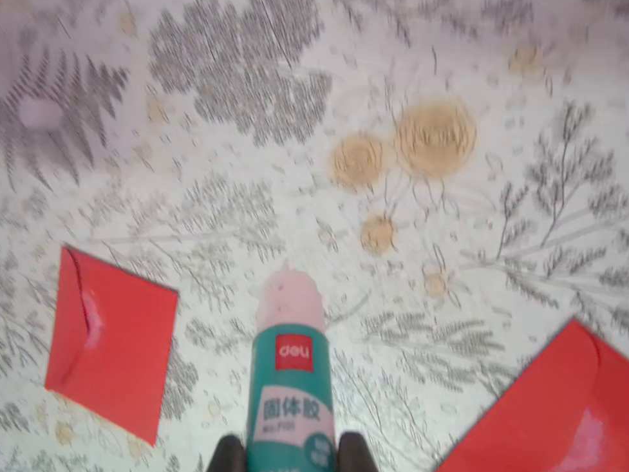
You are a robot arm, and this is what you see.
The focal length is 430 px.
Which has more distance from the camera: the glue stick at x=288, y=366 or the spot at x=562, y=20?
the spot at x=562, y=20
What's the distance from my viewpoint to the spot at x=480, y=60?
It's roughly 217 mm from the lens.
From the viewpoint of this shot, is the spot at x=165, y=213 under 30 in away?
Yes.
